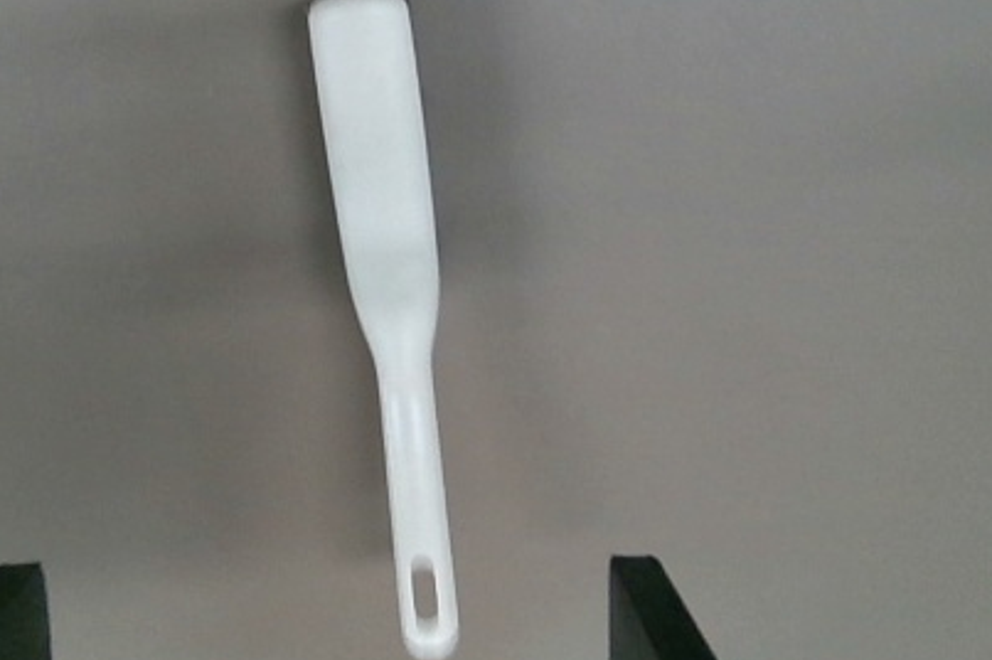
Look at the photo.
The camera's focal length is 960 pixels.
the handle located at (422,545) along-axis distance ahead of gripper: 0.248 m.
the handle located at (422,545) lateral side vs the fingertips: Right.
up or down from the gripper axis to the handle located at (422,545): Down.
